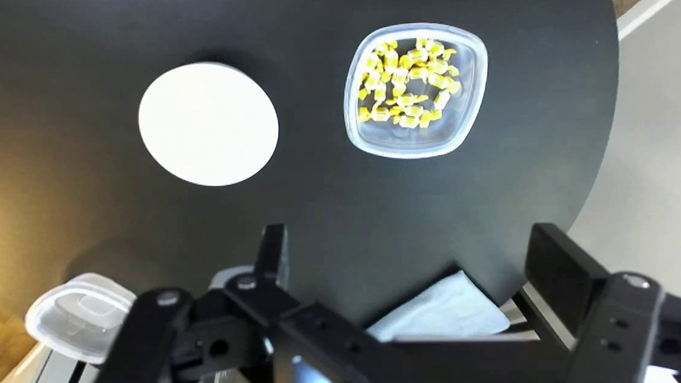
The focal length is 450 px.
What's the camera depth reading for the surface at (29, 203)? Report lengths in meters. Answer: 0.643 meters
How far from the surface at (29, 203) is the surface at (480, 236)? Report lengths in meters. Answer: 0.729 meters
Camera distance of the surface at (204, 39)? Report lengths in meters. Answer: 0.549 meters
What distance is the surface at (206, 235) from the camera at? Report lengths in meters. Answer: 0.719 meters
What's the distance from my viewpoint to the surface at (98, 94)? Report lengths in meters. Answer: 0.570 meters
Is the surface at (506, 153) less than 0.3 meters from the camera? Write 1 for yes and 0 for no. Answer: 0
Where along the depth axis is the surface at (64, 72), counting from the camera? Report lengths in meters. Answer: 0.549 meters
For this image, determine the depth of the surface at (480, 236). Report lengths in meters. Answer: 0.802 meters
